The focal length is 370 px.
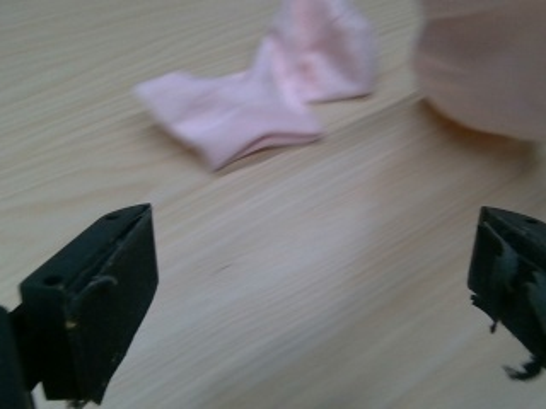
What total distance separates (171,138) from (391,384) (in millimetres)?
154

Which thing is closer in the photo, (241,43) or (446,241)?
(446,241)

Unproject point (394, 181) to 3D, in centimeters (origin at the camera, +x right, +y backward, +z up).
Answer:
(6.0, -18.0, 1.1)

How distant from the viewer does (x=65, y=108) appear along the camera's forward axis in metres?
0.215

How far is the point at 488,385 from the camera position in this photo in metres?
0.122

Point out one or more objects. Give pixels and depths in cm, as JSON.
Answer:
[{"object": "crumpled pink fabric sock", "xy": [260, 109], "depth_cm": 18.7}]

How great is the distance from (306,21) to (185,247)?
0.508ft

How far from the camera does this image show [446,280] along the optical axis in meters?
0.146

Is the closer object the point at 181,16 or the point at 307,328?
the point at 307,328

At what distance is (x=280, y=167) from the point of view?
18.6 cm

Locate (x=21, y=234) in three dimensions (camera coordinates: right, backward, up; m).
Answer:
(-0.109, -0.160, -0.013)

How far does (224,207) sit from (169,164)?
0.040 metres

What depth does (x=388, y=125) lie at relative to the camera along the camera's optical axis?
20.7 centimetres

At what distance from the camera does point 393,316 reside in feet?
0.451

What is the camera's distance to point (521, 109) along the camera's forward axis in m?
0.163

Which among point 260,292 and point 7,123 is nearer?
point 260,292

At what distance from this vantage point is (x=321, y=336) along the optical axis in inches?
5.22

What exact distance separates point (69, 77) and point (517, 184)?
0.266m
